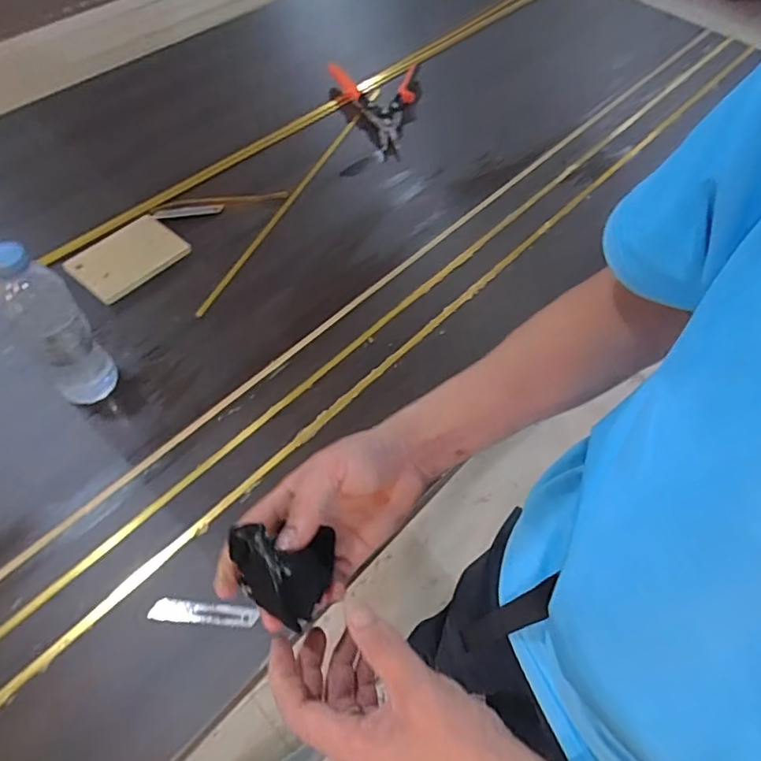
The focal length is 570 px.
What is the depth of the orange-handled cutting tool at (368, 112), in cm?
99.7
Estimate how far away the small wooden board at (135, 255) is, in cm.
79.3
